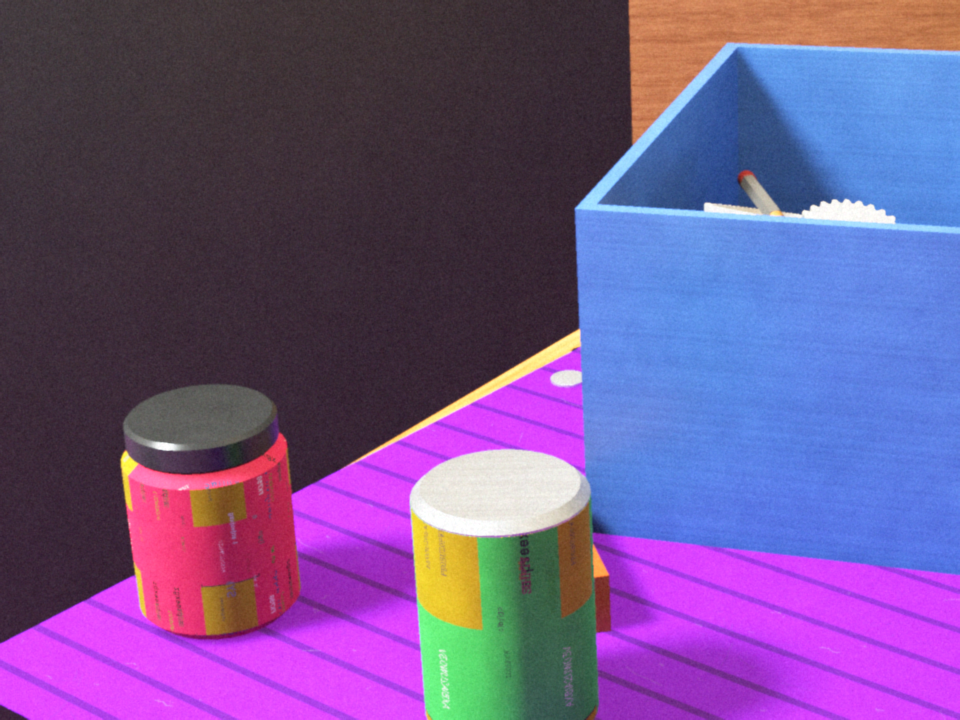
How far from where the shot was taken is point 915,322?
38.54 inches

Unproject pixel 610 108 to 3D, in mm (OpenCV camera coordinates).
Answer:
(107, -206, 1777)

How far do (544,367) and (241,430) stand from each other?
1.101ft

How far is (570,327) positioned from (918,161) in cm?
57.5

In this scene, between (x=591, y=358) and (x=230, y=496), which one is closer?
(x=230, y=496)

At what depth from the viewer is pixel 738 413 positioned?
3.368 feet

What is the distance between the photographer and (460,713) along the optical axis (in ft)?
2.931

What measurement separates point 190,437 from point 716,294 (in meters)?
0.250

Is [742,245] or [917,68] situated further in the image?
[917,68]

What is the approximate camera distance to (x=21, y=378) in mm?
1310

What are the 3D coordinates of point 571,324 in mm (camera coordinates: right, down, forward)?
(76, -29, 1793)

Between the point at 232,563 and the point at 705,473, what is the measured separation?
0.232 meters

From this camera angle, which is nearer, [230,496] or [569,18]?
[230,496]

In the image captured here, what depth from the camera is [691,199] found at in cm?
119.0

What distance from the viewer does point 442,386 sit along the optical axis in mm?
1663

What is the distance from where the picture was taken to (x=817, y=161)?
4.178 ft

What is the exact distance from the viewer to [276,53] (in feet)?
4.714
